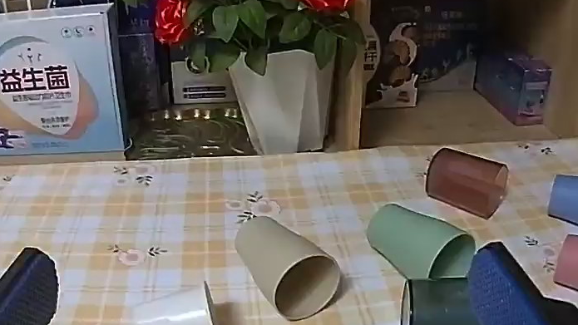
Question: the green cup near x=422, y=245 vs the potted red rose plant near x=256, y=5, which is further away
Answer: The potted red rose plant

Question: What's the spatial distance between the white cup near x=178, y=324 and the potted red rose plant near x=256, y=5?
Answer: About 36.7 cm

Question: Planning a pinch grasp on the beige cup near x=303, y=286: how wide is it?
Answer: About 6.4 cm

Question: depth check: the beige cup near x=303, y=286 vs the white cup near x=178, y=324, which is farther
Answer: The beige cup

